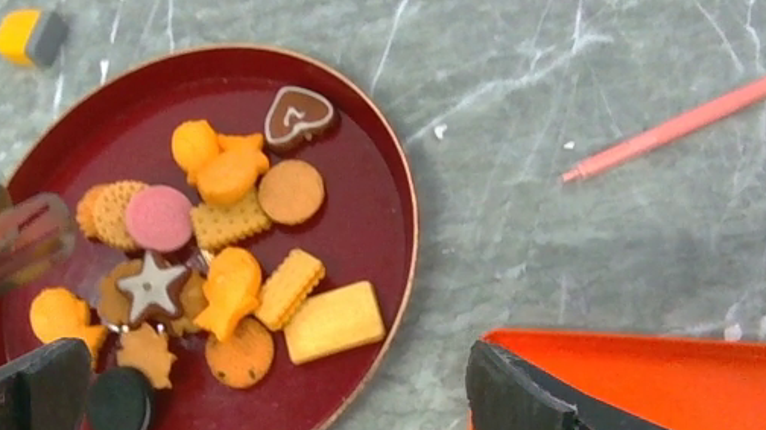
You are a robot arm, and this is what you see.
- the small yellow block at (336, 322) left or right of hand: Right
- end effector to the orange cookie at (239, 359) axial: 4.9 inches
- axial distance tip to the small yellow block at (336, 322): 5.3 inches
